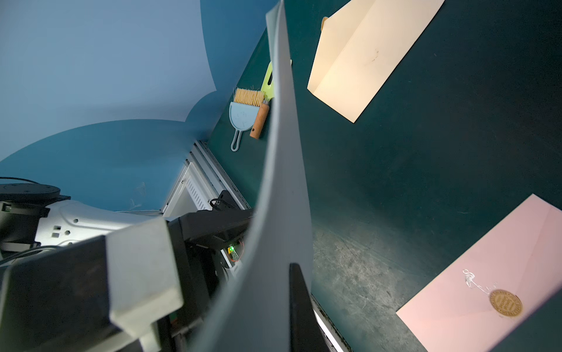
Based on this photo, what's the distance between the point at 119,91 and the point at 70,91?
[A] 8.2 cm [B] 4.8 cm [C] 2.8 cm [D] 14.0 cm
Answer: [A] 8.2 cm
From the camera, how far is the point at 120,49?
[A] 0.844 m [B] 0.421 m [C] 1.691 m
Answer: [B] 0.421 m
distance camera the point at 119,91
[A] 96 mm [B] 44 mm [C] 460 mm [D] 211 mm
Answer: [C] 460 mm
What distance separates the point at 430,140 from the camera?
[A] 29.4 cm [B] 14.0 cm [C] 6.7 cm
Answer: [A] 29.4 cm
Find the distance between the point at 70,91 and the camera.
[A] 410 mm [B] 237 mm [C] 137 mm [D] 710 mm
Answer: [A] 410 mm
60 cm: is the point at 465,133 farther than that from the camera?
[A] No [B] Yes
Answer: [A] No
